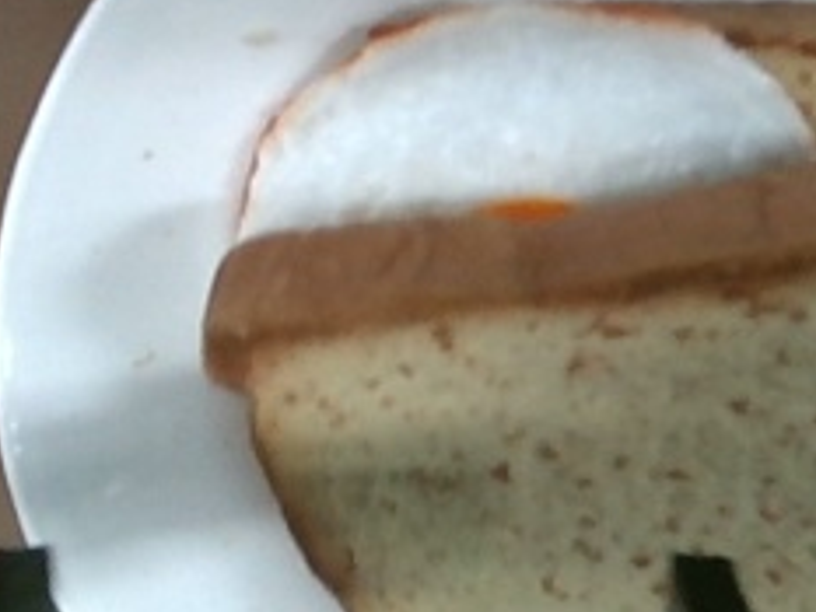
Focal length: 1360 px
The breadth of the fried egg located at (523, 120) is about 2.9 cm.
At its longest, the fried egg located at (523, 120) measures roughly 7.5 cm.
